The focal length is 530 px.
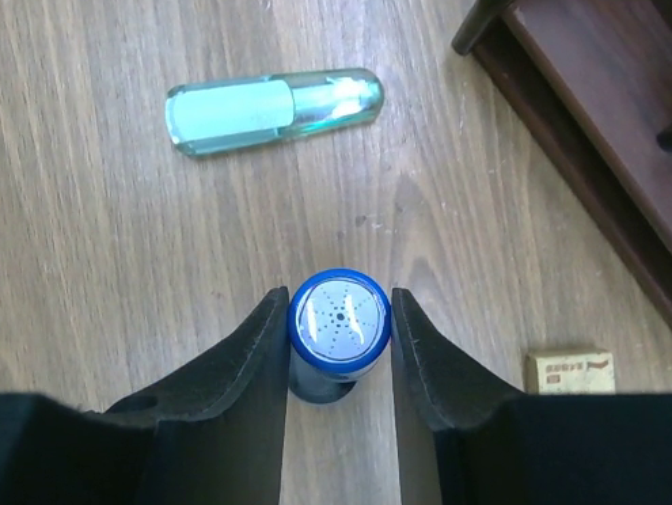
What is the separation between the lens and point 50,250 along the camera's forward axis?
0.707ft

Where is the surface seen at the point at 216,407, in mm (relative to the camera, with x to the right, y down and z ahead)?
(-16, 21, 74)

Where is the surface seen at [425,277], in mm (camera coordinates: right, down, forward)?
(37, 10, 221)

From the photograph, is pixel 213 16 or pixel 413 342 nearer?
pixel 413 342

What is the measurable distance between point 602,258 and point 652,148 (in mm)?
59

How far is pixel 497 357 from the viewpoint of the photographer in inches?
8.75

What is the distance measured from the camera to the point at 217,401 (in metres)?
0.077

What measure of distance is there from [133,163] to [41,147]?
0.120 ft

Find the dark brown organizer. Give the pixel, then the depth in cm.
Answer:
(659, 107), 17.9 cm

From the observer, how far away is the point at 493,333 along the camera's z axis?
22.2 cm

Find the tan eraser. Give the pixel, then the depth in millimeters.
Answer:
[568, 373], 211 millimeters

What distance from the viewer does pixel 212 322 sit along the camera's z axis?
21.8 cm

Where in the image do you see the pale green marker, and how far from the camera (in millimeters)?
(272,111), 206 millimeters

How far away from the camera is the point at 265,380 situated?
96 mm

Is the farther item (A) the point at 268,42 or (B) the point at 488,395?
(A) the point at 268,42

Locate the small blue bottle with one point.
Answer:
[341, 319]

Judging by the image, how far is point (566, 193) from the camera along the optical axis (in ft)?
0.734

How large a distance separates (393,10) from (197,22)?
0.267 feet

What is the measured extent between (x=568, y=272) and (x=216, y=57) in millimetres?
173

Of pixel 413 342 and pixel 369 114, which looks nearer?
pixel 413 342

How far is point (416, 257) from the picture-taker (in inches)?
8.70
